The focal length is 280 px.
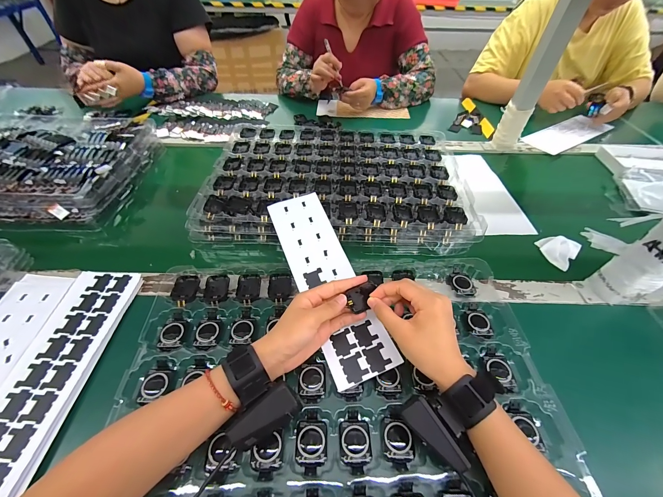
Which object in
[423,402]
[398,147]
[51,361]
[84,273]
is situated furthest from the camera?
[398,147]

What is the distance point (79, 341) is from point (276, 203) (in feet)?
1.055

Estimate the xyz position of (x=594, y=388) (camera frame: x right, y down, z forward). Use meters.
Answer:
(0.429, 0.229, 0.455)

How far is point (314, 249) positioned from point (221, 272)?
148mm

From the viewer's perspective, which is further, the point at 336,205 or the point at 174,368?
the point at 336,205

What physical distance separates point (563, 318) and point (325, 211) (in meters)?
0.472

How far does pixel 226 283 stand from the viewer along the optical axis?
1.335ft

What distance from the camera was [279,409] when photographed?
0.270 m

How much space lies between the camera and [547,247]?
49.3cm

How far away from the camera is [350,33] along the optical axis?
33.34 inches

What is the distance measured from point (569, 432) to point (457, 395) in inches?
5.64

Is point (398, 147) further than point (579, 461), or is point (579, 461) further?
point (398, 147)

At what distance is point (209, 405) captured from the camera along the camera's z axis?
266 mm

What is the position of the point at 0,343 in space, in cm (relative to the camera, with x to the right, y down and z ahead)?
(-41.9, 12.0, 35.3)

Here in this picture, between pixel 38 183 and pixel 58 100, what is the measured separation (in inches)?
24.96

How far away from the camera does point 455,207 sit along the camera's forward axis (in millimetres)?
486

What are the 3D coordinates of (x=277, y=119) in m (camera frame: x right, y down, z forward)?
(-0.158, -0.379, 0.820)

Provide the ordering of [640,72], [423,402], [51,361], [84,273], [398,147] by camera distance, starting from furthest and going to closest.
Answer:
1. [640,72]
2. [398,147]
3. [84,273]
4. [51,361]
5. [423,402]

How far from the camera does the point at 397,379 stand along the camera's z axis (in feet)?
1.106

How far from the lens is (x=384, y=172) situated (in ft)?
1.832

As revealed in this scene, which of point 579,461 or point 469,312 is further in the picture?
point 469,312

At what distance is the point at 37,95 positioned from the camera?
2.855 ft

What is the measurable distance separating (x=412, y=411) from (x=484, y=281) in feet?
0.805
